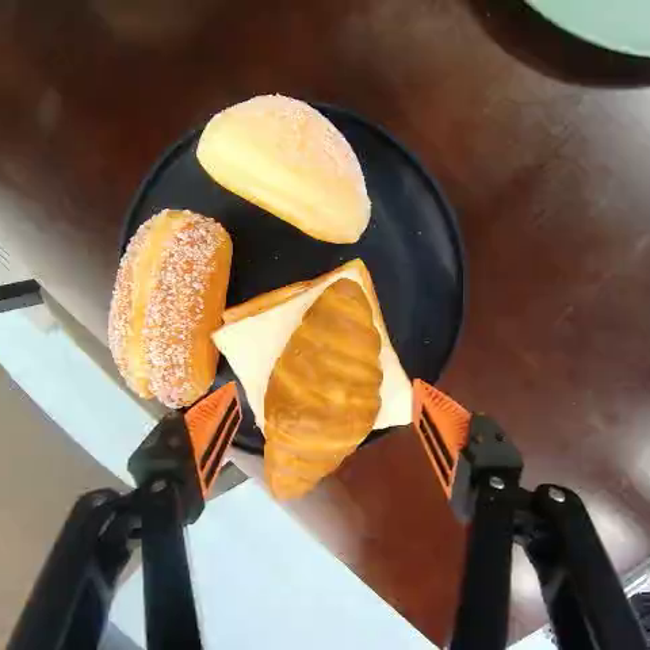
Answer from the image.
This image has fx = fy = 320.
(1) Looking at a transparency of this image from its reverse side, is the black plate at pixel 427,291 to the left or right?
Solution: Left
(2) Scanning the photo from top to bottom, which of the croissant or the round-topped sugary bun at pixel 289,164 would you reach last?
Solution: The croissant
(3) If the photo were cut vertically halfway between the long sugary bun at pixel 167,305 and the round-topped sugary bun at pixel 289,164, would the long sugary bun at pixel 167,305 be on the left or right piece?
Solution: Left
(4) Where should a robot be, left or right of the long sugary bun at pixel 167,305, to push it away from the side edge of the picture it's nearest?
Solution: Left
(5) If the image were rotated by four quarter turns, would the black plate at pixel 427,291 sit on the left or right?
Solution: Right
